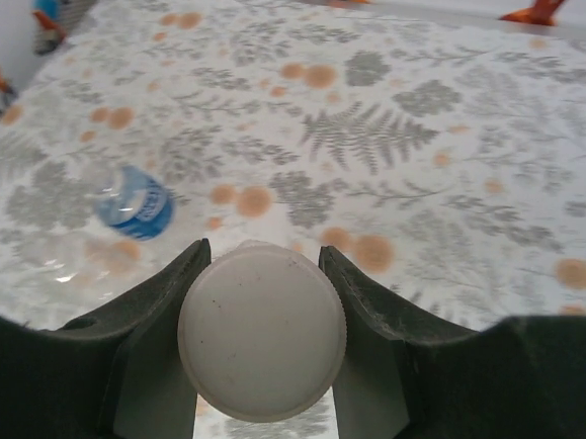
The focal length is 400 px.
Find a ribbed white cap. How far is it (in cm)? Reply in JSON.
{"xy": [261, 332], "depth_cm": 9.2}
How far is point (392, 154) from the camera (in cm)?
44.8
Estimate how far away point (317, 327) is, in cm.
9.3
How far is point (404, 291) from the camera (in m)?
0.380
